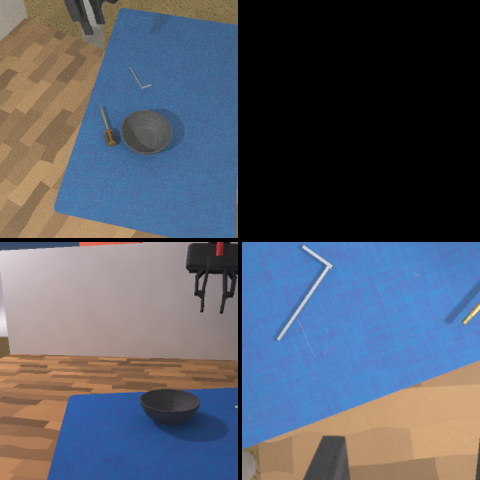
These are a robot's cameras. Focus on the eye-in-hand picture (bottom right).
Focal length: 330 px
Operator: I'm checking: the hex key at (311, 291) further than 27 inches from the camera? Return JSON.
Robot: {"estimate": false}
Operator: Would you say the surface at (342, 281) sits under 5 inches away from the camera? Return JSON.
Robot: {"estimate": false}
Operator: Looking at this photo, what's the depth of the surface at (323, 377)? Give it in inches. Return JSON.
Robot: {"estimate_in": 11.8}
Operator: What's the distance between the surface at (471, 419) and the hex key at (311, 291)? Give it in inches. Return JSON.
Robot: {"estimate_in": 7.3}
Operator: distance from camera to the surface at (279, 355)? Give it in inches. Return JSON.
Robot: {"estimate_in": 11.9}
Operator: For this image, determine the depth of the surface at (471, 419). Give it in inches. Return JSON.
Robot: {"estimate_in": 11.5}
